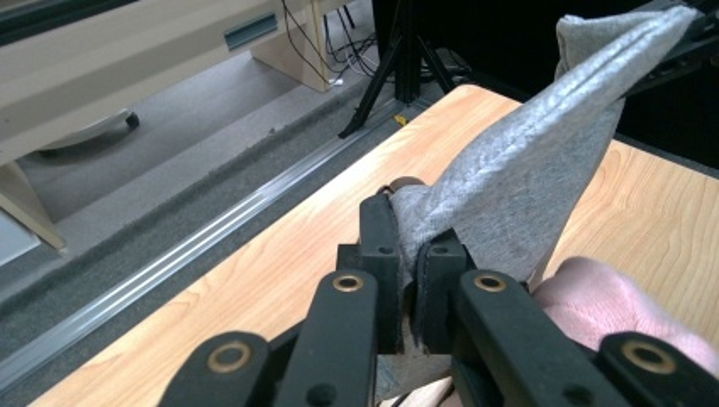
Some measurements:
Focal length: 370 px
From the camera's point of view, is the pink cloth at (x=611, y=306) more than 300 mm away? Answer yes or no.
no
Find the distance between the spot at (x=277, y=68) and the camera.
It's roughly 182.4 cm from the lens.
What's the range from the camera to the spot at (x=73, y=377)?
That's 32.8 cm.
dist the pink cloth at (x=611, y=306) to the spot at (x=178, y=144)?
That's roughly 159.8 cm.
